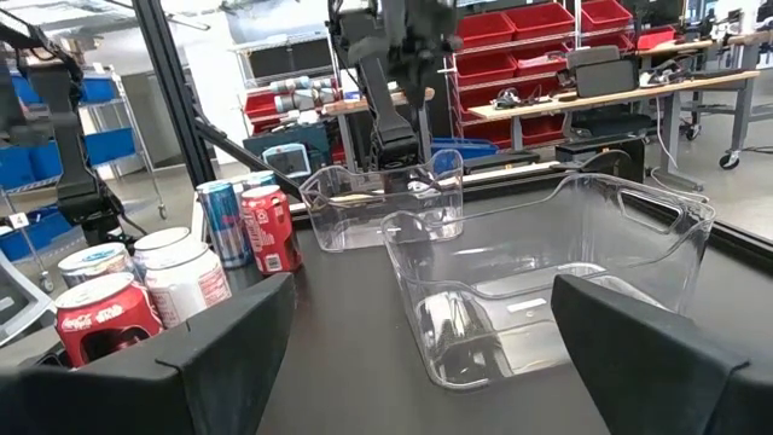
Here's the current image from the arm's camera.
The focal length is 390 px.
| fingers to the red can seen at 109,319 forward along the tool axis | 0.15 meters. |
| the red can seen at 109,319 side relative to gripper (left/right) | Left. |
